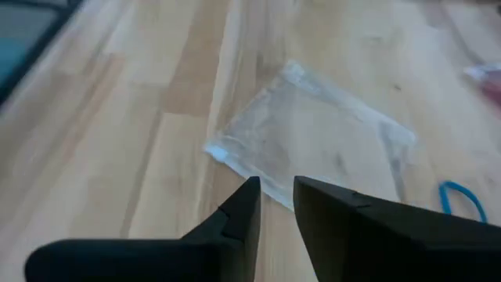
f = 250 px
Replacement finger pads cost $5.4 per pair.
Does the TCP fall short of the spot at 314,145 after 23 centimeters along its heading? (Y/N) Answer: N
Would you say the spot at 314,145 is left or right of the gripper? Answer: Relative to the end effector, the spot at 314,145 falls on the right.
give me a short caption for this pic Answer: Gripper above a clear, flat item on wood
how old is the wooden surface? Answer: Can't tell from the photo.
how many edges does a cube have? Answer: A cube has 12 edges.
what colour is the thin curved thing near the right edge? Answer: It's blue.
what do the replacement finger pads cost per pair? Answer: They cost $5.4 per pair.
